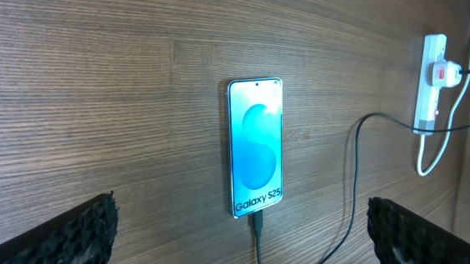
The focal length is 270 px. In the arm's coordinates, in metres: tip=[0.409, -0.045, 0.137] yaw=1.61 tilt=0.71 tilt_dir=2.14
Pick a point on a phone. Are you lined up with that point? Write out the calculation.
Phone: at (253, 94)
Going straight down, the gripper lands at: (133, 137)
Gap right in the picture ≈ 0.115 m
Gap up in the picture ≈ 0.033 m
Picture right, in the arm's axes = (cos(yaw), sin(yaw)) = (cos(1.61), sin(1.61)) = (-0.039, 0.999)
Picture up, in the arm's axes = (-sin(yaw), cos(yaw)) = (-0.999, -0.039)
Move = gap right × picture right + gap up × picture up = 0.115 × (-0.039, 0.999) + 0.033 × (-0.999, -0.039) = (-0.037, 0.114) m
New position = tip + move = (0.409, -0.045) + (-0.037, 0.114) = (0.372, 0.069) m
Length of the move = √((-0.037)² + 0.114²) = 0.120 m
Lined up (within 0.02 m)? 0.120 ≥ 0.02, so no
